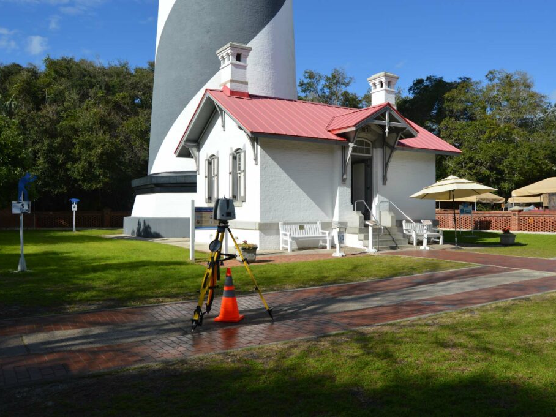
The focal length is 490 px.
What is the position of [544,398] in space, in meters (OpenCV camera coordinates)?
(2.17, 1.55, 3.95)

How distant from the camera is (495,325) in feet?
20.9

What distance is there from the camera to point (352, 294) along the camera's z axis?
915 cm

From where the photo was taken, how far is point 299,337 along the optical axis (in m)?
6.15

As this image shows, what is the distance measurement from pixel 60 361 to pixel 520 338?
205 inches

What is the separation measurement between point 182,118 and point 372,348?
19773 mm

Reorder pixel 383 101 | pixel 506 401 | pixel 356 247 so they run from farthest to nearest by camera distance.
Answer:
pixel 383 101 → pixel 356 247 → pixel 506 401

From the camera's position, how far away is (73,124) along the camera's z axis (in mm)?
37965

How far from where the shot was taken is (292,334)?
6.33 meters

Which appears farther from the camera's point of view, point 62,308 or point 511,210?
point 511,210

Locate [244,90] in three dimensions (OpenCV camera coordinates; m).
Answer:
(-1.31, -4.65, 19.39)

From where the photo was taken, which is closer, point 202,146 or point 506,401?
point 506,401

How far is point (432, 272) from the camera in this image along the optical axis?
37.8 feet

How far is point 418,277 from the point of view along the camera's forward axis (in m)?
11.0

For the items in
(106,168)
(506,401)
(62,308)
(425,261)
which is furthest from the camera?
(106,168)

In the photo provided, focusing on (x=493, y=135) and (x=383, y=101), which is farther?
(x=493, y=135)

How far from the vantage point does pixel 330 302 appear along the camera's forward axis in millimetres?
8413

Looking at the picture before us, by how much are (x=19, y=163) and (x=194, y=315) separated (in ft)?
76.4

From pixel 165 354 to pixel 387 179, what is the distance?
15.0m

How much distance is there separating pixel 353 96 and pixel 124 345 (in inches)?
1770

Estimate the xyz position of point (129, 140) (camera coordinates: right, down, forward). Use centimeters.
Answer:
(-1222, -560, 4083)

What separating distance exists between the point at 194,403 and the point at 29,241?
21.2 m

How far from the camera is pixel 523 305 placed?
25.1 feet
